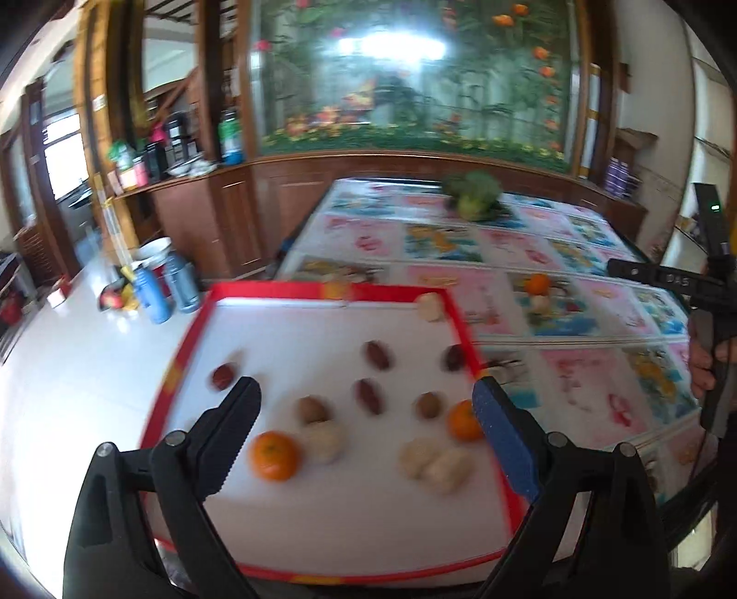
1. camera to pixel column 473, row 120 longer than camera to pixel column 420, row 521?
Yep
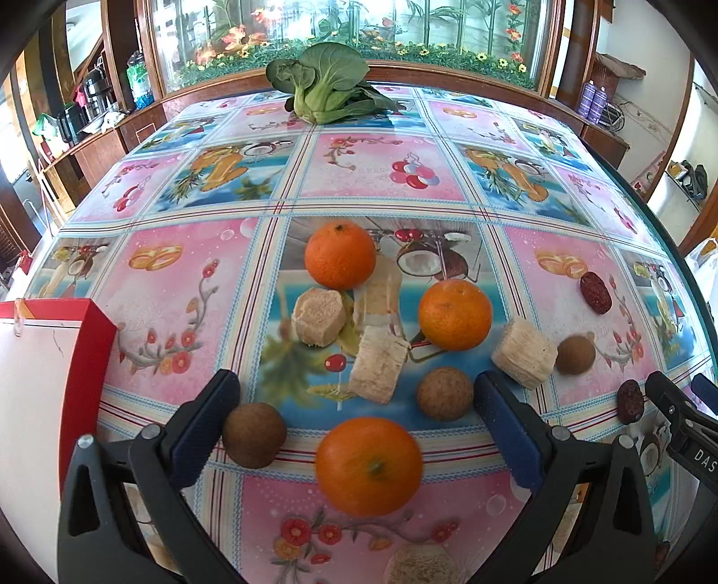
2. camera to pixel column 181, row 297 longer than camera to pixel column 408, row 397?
Yep
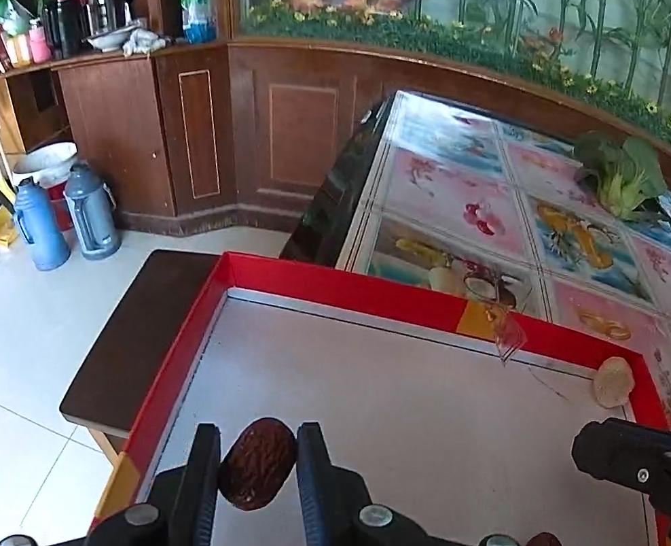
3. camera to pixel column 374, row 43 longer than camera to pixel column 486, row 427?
Yep
